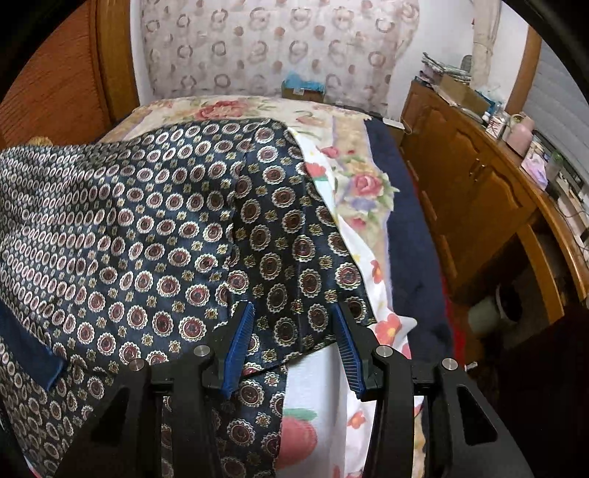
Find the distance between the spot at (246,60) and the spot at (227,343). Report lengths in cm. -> approximately 189.9 centimetres
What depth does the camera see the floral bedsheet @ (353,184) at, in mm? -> approximately 620 millimetres
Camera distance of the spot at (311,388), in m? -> approximately 0.109 metres
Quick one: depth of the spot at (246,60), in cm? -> approximately 124.6 centimetres
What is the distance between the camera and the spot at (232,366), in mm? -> approximately 73 millimetres
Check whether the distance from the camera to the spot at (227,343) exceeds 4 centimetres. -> yes
